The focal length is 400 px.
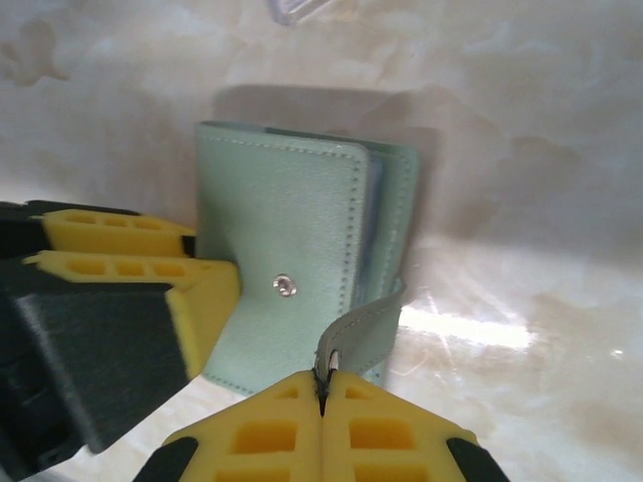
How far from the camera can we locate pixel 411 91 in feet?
0.406

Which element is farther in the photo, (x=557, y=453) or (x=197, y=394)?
(x=197, y=394)

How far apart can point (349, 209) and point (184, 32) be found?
3.80 inches

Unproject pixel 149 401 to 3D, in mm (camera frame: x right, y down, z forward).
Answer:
(-54, 49, 123)

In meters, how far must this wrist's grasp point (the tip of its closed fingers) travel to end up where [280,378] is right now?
0.065

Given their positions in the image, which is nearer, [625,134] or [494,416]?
[625,134]

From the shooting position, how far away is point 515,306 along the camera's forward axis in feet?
0.426

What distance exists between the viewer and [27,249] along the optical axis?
131mm

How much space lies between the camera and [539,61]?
0.109 metres

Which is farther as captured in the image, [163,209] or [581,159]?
[163,209]

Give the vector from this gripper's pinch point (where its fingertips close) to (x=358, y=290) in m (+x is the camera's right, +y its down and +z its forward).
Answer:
(0.012, -0.020, 0.039)

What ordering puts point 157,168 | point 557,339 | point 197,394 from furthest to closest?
1. point 197,394
2. point 157,168
3. point 557,339

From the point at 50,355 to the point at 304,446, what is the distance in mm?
78

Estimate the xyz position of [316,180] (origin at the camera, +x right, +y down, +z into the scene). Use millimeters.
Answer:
(-1, -20, 121)

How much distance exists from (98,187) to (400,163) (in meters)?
0.149

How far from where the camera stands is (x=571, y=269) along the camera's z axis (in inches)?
4.74

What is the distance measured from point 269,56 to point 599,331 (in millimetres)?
141

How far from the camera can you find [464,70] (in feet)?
0.382

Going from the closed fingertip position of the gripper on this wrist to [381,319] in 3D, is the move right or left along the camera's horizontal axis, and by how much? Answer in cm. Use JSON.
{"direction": "right", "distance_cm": 1.8}

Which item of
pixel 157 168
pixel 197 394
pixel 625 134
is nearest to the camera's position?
pixel 625 134

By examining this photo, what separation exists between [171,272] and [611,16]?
5.68 inches

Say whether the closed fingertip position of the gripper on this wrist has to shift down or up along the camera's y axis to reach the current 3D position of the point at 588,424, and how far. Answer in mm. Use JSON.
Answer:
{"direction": "down", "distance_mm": 25}

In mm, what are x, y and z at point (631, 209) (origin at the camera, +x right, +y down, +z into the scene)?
(87, -10, 110)

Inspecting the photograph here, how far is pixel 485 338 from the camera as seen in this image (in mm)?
137

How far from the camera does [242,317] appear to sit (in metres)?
0.154

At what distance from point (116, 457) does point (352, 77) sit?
0.267 meters

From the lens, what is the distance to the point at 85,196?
0.637 ft
